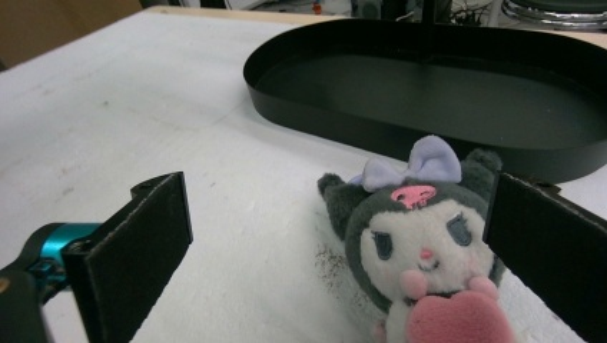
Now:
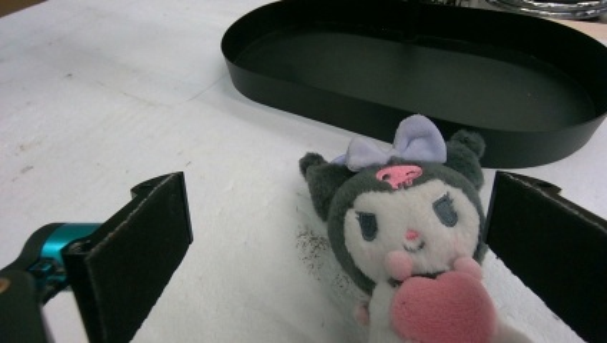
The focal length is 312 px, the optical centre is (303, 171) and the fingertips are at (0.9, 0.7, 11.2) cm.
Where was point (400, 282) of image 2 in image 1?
[415, 301]
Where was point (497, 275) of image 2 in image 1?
[519, 295]
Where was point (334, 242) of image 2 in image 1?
[351, 261]
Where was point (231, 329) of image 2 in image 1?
out of view
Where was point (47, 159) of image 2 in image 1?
[86, 181]
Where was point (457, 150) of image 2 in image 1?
[473, 169]
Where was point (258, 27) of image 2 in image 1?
[278, 53]
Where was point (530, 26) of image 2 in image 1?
[547, 43]
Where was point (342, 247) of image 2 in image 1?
[359, 266]
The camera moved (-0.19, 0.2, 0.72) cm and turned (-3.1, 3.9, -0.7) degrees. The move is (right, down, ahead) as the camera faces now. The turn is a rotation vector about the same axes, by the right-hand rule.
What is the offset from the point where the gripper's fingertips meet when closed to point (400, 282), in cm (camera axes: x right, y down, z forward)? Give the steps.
Match in image 1: (415, 301)
Lens distortion: small
Without the rotation = (415, 301) rotated by (3.1, -3.9, 0.7) degrees = (388, 280)
Disparity in x = 388 − 400 = -12 px
Pixels from centre = 388 − 303 = 85 px
Depth = (focal length × move right − pixels from centre × move ahead) / disparity = (312 × (-0.19) − 85 × 0.72) / (-12) = (-59.28 − 61.2) / (-12) = -120.48 / (-12) = 10.0 cm
Right of the camera = (x − centre x) × depth / focal length = (400 − 303) × 10.0 / 312 = 3.1 cm
Down from the camera = (y − centre y) × depth / focal length = (282 − 171) × 10.0 / 312 = 3.6 cm
From the fingertips = (right, down, depth) − fingertips = (3.1, 3.6, 10.0) − (0.9, 0.7, 11.2) = (2.2, 2.9, -1.2) cm
Is that point where the fingertips would close? no
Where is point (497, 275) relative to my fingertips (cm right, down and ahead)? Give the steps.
Match in image 1: (519, 295)
Lens distortion: small
Without the rotation = (519, 295) rotated by (3.1, -3.9, 0.7) degrees = (484, 273)
Disparity in x = 484 − 497 = -13 px
Pixels from centre = 484 − 303 = 181 px
Depth = (focal length × move right − pixels from centre × move ahead) / disparity = (312 × (-0.19) − 181 × 0.72) / (-13) = (-59.28 − 130.32) / (-13) = -189.6 / (-13) = 14.6 cm
Right of the camera = (x − centre x) × depth / focal length = (497 − 303) × 14.6 / 312 = 9.1 cm
Down from the camera = (y − centre y) × depth / focal length = (275 − 171) × 14.6 / 312 = 4.9 cm
From the fingertips = (right, down, depth) − fingertips = (9.1, 4.9, 14.6) − (0.9, 0.7, 11.2) = (8.2, 4.2, 3.4) cm
Is that point where the fingertips would close? no
